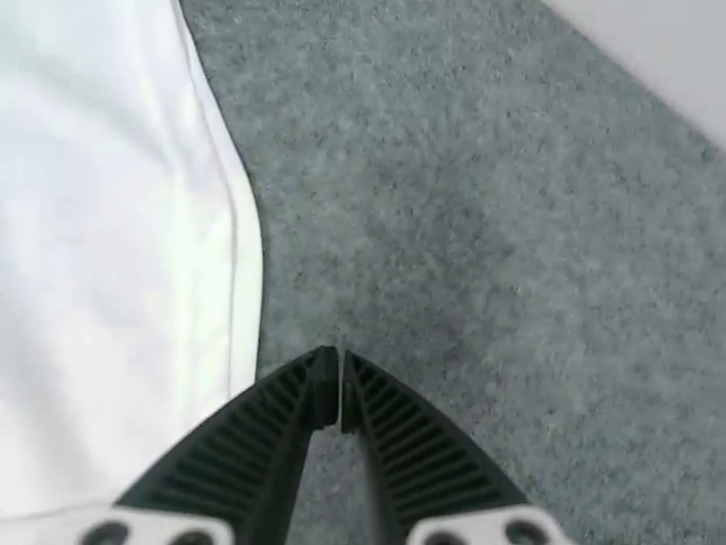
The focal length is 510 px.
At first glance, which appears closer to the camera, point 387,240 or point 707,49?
point 387,240

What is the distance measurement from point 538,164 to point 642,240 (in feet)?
0.276

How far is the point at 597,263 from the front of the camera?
0.280 meters

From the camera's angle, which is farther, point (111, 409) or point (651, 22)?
point (651, 22)

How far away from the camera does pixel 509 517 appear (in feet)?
0.246

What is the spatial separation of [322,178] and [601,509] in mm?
217

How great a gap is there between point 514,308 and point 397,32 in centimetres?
14.4

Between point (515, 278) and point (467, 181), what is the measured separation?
54 mm

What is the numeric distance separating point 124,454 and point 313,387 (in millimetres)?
99

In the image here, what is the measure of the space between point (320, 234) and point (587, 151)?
169 mm

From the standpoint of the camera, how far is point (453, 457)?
92mm

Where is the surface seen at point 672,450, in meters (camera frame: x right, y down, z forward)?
(0.169, 0.100, 0.290)

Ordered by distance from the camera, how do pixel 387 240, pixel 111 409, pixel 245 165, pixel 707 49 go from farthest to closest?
pixel 707 49 → pixel 387 240 → pixel 245 165 → pixel 111 409

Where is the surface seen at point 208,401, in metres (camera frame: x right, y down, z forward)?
(-0.061, 0.047, 0.187)

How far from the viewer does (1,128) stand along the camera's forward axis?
16.9 cm

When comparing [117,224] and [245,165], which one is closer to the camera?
[117,224]

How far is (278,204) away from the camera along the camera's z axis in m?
0.207

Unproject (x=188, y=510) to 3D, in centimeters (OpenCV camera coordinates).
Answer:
(-2.8, 3.6, 7.9)

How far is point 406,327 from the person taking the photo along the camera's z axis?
0.226 m

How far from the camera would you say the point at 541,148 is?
27.4 centimetres

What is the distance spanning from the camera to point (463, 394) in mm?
235

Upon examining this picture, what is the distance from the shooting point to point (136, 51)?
0.624 ft

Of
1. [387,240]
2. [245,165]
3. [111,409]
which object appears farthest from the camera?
[387,240]
